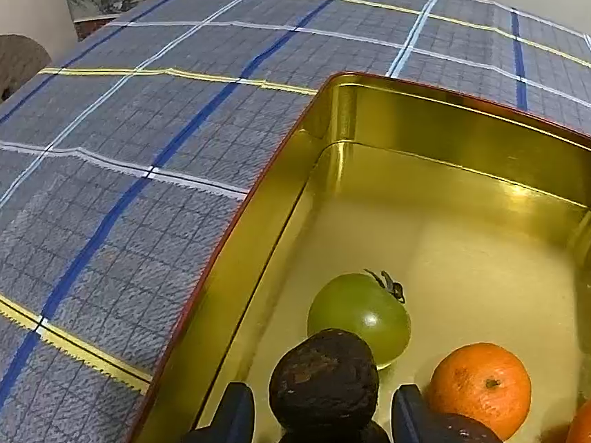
With the gripper camera view in mind, would the dark brown wrinkled round fruit @ (x=324, y=388) be narrower than 6 centimeters?
1) No
2) Yes
Answer: 2)
Image-space vertical direction needed to move the dark brown wrinkled round fruit @ (x=324, y=388) onto the green tomato @ (x=362, y=304): up or down?
1) up
2) down
Answer: 1)
